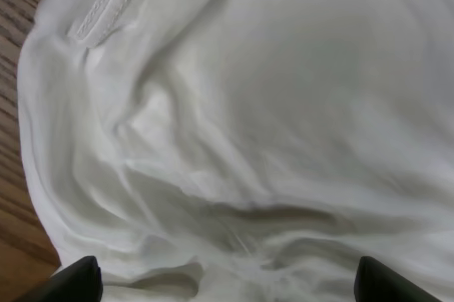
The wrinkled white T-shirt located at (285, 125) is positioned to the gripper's right.
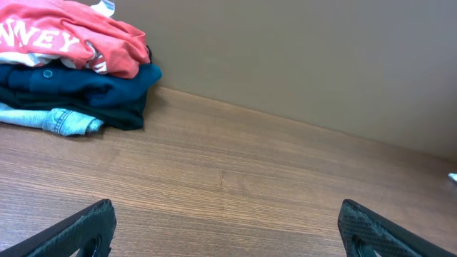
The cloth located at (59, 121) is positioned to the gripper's left.
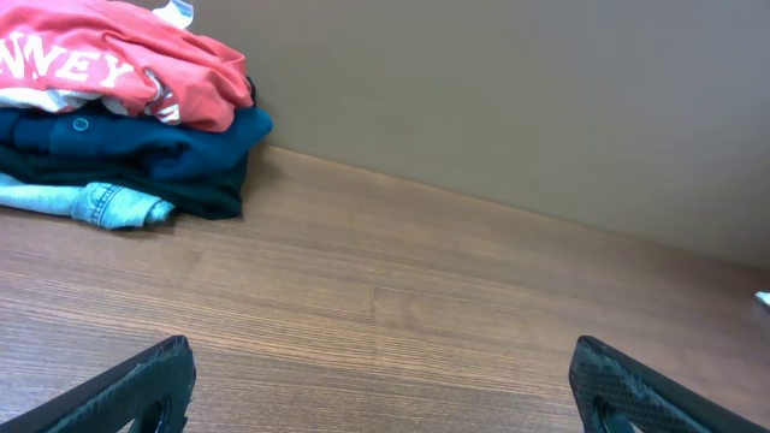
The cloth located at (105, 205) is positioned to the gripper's left.
